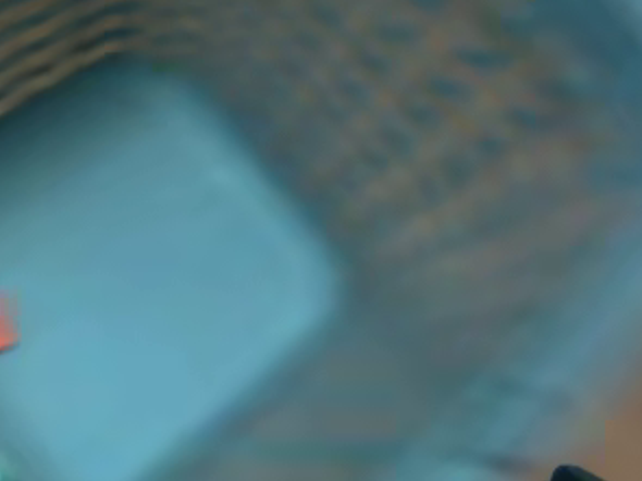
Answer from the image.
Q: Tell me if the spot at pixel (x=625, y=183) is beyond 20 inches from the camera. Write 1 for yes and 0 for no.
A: 0
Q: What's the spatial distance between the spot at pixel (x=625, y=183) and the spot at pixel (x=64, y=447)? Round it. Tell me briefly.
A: Best guess: 12 inches.
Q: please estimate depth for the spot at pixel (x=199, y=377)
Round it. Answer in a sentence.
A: Its depth is about 16 inches.
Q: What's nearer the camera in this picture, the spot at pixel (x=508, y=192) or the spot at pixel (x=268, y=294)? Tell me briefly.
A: Should be the spot at pixel (x=508, y=192).
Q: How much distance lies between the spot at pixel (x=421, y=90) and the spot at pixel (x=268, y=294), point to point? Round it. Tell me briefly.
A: ~7 inches
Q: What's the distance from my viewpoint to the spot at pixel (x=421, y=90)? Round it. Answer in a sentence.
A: It's 14 inches away.
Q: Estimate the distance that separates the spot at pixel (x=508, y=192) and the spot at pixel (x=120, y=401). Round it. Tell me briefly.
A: Estimated: 9 inches.
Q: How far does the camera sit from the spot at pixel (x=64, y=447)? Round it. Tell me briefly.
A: 15 inches, roughly.
